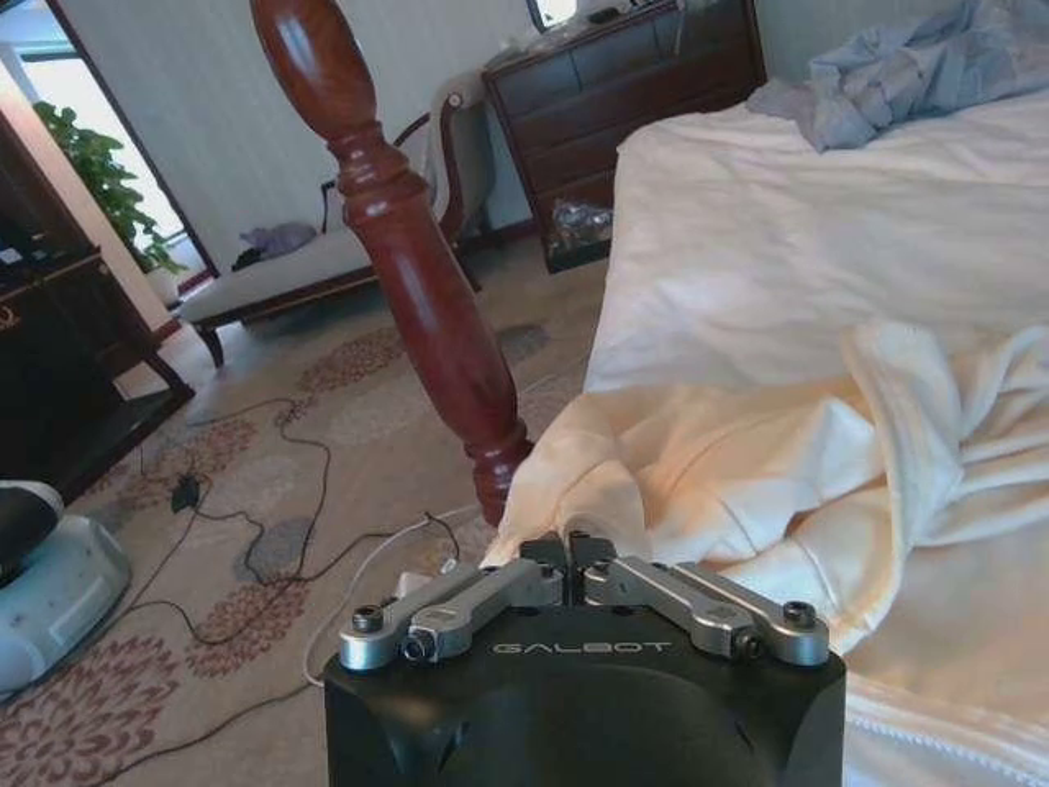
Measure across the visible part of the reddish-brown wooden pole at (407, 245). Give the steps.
True span ≈ 7.6 cm
Opposite edges: (372, 262), (440, 230)
Span in the image = √((440 − 372)² + (262 − 230)²) = 75 px
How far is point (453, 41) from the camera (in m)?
3.228
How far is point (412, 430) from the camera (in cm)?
206.1
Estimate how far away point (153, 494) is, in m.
2.333
